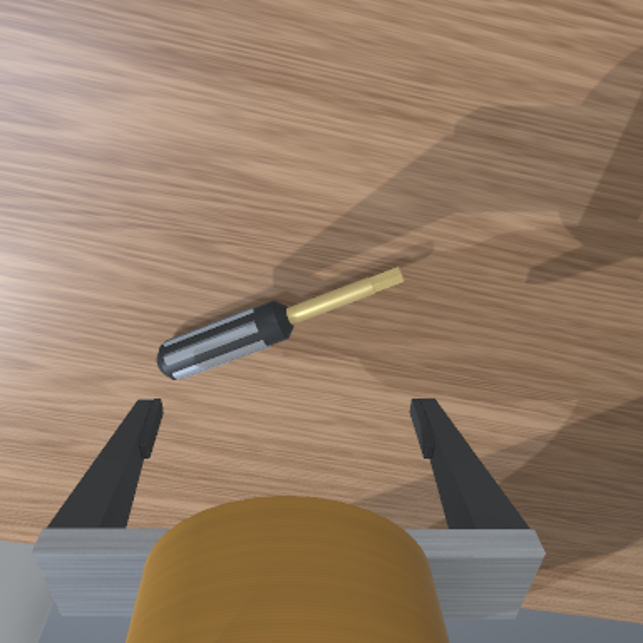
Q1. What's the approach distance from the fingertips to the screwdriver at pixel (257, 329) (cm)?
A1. 2.3 cm

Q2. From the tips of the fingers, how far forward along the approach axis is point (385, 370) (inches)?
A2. 1.5 in

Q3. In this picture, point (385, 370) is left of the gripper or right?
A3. right

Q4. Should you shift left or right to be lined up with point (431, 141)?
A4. right

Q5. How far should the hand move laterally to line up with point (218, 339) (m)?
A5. 0.023 m left

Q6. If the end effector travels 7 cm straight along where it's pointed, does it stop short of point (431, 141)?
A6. no

